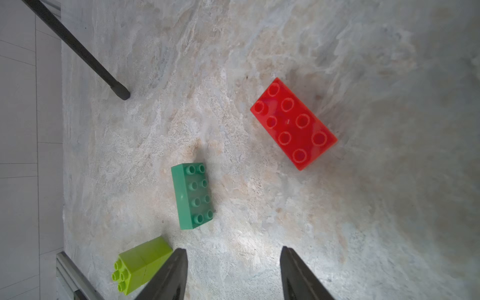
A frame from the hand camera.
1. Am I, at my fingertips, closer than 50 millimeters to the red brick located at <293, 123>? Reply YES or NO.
NO.
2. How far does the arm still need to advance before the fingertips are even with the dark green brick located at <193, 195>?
Around 80 millimeters.
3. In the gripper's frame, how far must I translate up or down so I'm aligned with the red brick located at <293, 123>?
53 millimeters up.
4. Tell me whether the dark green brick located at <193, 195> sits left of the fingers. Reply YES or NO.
YES.
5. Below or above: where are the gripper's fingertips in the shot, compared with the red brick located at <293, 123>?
Below.
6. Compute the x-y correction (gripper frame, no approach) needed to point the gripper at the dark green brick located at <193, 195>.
43 millimeters to the left, 24 millimeters down.
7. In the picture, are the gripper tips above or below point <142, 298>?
Above.
